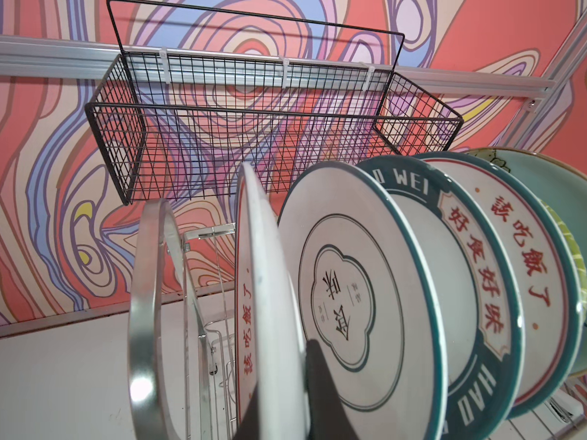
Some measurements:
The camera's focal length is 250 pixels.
So how far away from us is the spot at pixel [503, 161] in this picture?
[1] 9 in
[2] 32 in
[3] 17 in
[1] 9 in
So how far away from us is the spot at pixel [328, 341] in this picture?
[1] 17 in
[2] 12 in
[3] 8 in
[4] 6 in
[3] 8 in
So how far away from us is the spot at pixel [555, 40] in this picture?
[1] 19 in
[2] 30 in
[3] 48 in
[1] 19 in
So how far away from us is the spot at pixel [112, 69] in this picture?
[1] 20 in
[2] 9 in
[3] 4 in
[2] 9 in
